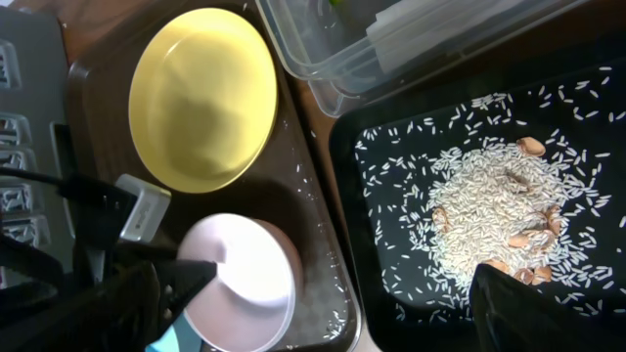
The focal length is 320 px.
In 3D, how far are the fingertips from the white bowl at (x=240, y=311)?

24.4 centimetres

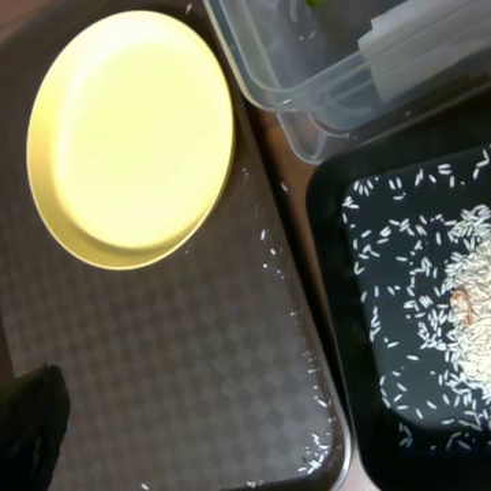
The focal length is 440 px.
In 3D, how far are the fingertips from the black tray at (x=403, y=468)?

19.8 centimetres

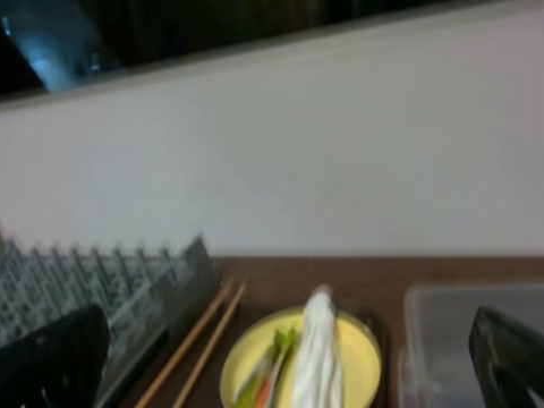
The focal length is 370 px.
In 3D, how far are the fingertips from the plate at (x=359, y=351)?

38.4 centimetres

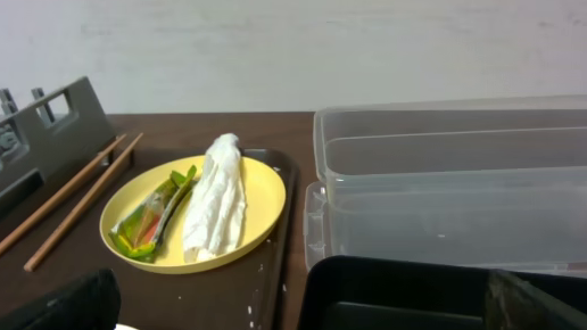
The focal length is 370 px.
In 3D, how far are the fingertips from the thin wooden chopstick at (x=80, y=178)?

44.1 centimetres

